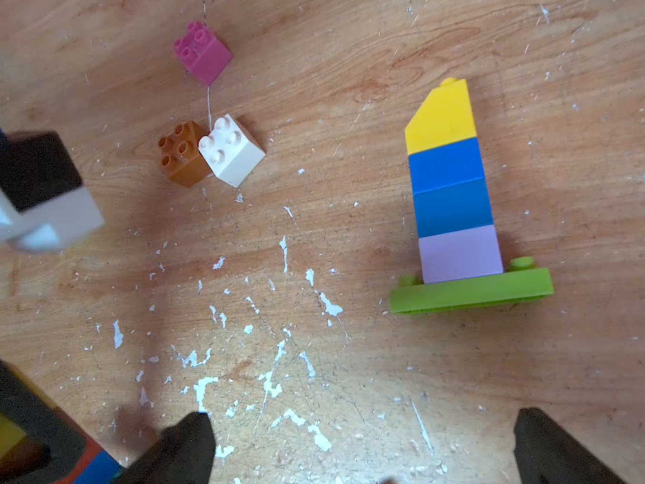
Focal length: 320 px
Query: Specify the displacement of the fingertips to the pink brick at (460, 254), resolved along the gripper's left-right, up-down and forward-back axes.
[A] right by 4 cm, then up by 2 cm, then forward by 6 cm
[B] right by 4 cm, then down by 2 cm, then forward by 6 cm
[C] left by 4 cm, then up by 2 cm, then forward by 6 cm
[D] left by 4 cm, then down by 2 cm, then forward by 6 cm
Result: A
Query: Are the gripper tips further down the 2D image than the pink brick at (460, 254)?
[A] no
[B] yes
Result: B
